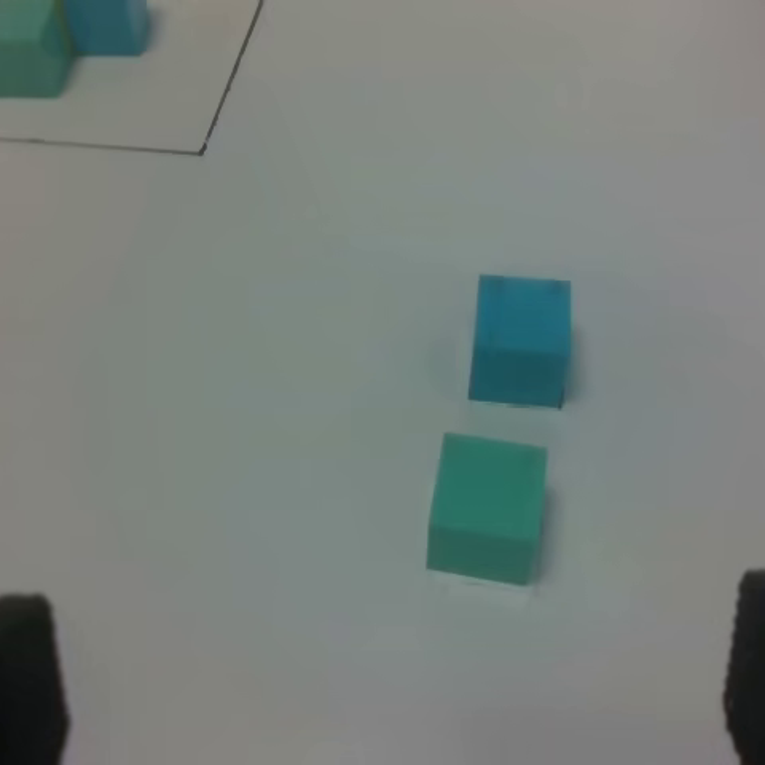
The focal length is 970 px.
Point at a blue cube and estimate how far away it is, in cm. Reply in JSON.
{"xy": [521, 338], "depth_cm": 40.4}
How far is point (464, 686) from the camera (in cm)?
35.5
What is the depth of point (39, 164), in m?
0.538
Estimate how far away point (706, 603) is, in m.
0.374
